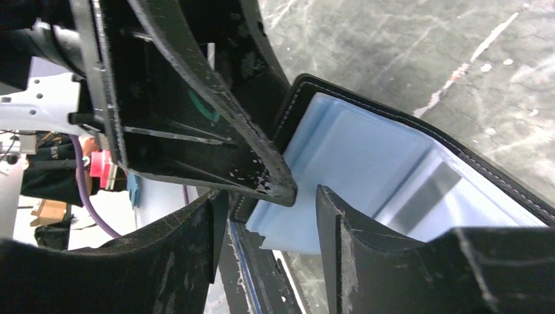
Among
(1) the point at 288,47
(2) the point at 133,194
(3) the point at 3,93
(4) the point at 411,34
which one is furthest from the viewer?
(2) the point at 133,194

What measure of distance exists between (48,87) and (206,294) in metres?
0.32

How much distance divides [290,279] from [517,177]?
0.18 metres

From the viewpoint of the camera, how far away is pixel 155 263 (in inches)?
2.45

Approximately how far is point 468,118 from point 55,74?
1.258 feet

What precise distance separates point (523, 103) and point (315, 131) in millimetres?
93

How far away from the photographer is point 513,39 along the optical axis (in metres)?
0.13

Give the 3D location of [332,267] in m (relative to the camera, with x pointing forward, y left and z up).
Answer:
(0.094, -0.016, -0.037)

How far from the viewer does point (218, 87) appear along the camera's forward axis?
113 millimetres

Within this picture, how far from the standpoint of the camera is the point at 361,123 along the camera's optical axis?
134mm

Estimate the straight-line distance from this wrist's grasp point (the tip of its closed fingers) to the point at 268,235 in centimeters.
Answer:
3.1

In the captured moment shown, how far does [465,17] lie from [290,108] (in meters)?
0.10

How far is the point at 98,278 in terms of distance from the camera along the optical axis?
4.8 centimetres

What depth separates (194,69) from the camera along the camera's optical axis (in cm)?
10.6

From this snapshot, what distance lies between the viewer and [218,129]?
125 millimetres

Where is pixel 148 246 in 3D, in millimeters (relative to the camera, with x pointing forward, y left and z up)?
(68, 32, -22)

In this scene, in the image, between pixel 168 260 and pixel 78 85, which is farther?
pixel 78 85

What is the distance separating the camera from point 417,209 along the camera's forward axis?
0.521 ft

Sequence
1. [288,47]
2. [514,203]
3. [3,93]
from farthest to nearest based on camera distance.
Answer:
[288,47] > [3,93] > [514,203]

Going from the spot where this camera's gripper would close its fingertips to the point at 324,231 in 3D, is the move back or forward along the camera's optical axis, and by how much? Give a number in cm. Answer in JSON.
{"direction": "back", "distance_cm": 4.1}

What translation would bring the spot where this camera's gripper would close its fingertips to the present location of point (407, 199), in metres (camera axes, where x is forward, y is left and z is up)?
(0.015, -0.078, -0.007)

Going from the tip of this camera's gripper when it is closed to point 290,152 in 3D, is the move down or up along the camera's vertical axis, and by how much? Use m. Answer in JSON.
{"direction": "up", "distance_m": 0.020}

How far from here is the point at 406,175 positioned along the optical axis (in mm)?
158

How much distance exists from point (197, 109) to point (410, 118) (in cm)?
11.5

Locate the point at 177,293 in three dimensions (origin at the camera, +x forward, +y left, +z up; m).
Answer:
(0.075, 0.028, -0.037)

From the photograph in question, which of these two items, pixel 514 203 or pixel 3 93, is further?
pixel 3 93

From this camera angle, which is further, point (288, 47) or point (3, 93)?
point (288, 47)
